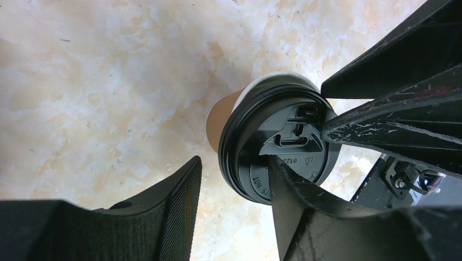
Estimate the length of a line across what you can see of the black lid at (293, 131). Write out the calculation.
True size ≈ 8.1 cm
Endpoints: (219, 161), (335, 115)
Apparent size = √((335 − 219)² + (161 − 115)²) = 125 px
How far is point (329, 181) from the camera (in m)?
0.316
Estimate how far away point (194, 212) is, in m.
0.123
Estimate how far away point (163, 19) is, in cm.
21.3
